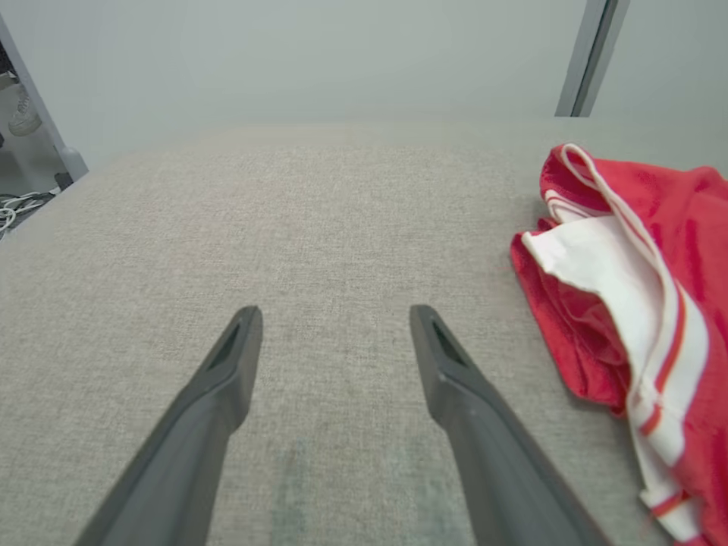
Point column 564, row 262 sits 17.0 centimeters from the camera.
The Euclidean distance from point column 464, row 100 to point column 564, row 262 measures 54.1 centimeters.
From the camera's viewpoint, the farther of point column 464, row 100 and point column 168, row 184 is point column 464, row 100.
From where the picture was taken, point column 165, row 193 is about 29.2 centimeters away.
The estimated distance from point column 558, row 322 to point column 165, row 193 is 28.8 centimeters.
